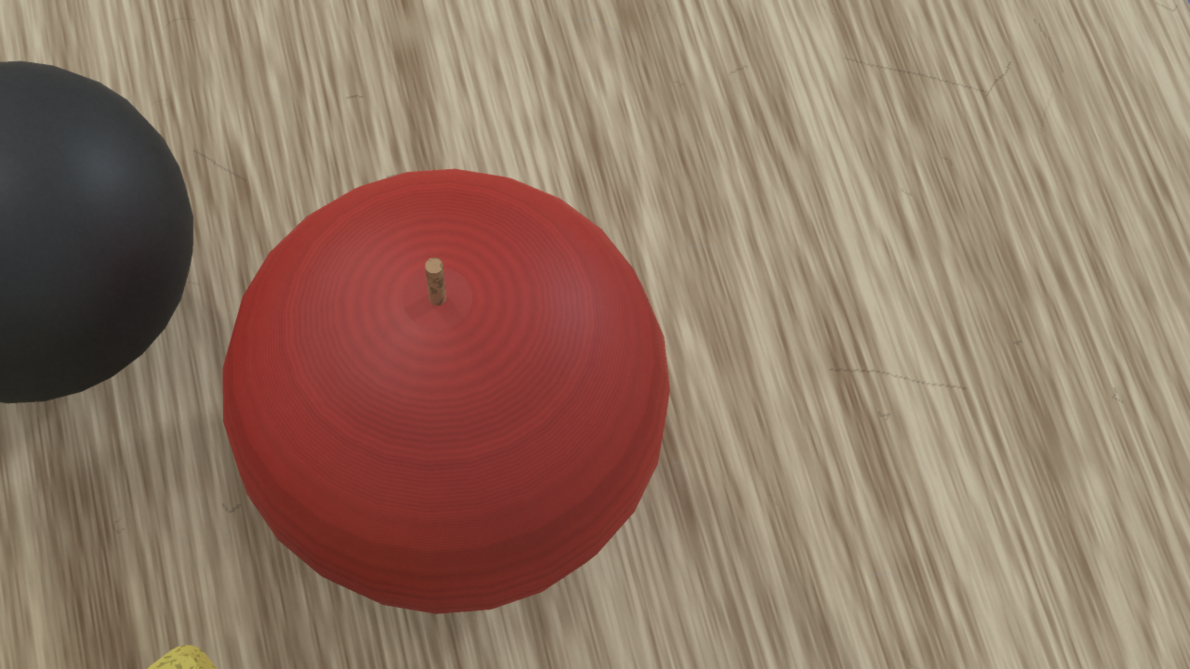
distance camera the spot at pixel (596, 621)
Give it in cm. Around 34.2 cm
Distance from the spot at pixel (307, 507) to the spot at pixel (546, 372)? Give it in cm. Around 4.1 cm
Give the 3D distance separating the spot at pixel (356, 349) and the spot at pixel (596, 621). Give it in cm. Around 7.5 cm
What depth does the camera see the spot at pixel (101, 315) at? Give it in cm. Around 32.3 cm
